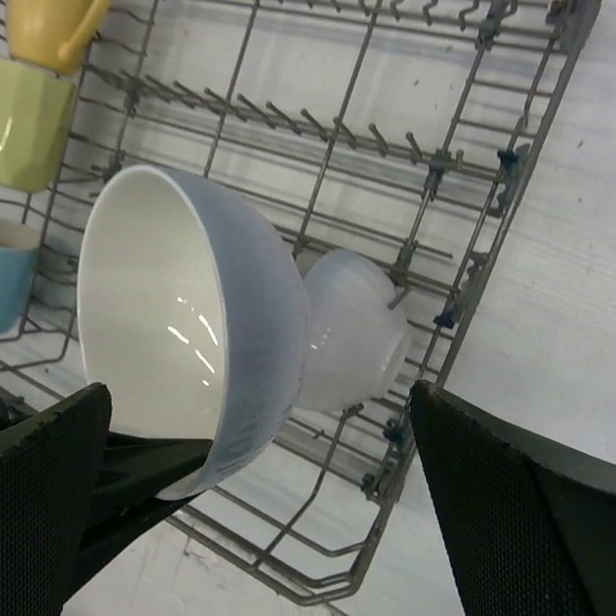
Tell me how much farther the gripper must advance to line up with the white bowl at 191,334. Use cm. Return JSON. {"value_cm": 5.3}
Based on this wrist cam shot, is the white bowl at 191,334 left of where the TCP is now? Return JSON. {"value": true}
